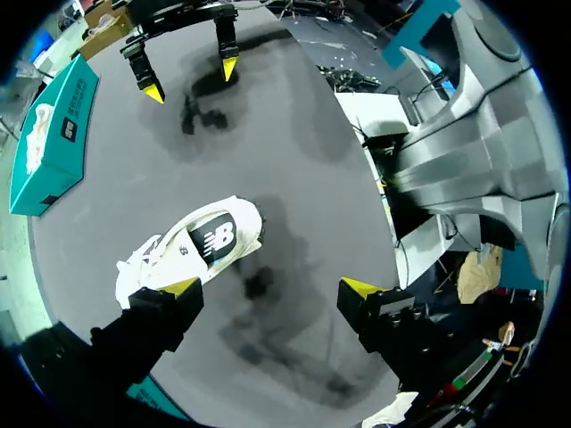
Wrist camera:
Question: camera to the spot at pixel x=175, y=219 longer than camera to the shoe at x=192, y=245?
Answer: yep

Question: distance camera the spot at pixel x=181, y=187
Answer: 29.1 centimetres

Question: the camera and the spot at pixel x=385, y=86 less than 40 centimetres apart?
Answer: nope

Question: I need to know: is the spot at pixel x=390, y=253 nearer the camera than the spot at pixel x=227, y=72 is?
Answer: nope

